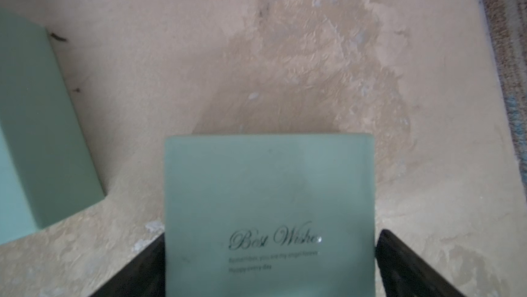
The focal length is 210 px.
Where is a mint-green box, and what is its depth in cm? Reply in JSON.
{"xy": [42, 180], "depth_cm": 8.5}
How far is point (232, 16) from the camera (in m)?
0.123
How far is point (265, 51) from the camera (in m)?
0.125
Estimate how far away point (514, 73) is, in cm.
14.0
